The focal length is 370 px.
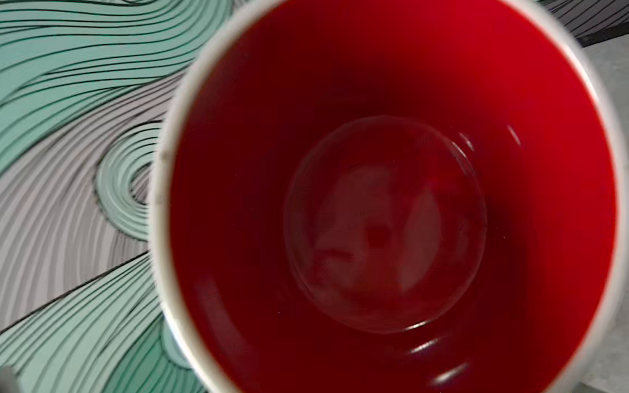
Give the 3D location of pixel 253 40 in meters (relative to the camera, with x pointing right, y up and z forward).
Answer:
(-0.010, 0.026, 0.072)

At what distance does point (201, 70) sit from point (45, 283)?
60.3 cm

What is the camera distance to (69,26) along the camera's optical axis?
575 millimetres

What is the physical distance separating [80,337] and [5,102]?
0.952ft

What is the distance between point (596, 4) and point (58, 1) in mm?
685

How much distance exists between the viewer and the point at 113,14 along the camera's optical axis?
592mm

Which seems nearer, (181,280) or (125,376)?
(181,280)

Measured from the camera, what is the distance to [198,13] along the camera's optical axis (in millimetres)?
630

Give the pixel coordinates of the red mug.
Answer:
(391,215)

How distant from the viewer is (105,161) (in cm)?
59.2

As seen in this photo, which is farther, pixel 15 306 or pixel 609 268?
pixel 15 306

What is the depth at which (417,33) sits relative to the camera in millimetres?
74

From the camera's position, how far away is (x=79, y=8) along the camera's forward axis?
0.58 metres

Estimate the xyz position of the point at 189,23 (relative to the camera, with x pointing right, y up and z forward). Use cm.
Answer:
(-17.7, 24.4, 62.5)

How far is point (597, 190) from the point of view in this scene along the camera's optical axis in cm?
5.8

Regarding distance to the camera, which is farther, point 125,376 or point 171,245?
point 125,376

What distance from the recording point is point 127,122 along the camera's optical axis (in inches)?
23.61

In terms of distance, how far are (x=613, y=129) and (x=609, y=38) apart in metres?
0.50
